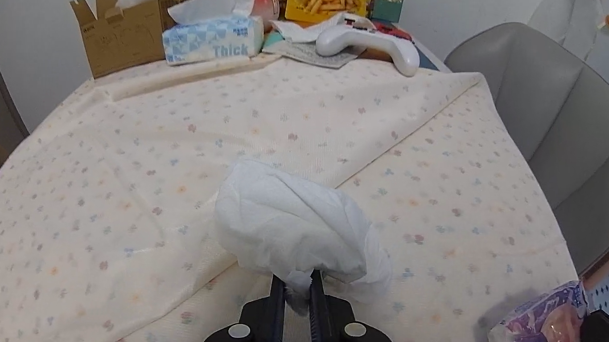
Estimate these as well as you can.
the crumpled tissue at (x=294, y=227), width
roughly 1.8 inches
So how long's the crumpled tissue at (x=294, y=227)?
I'd say 3.7 inches.
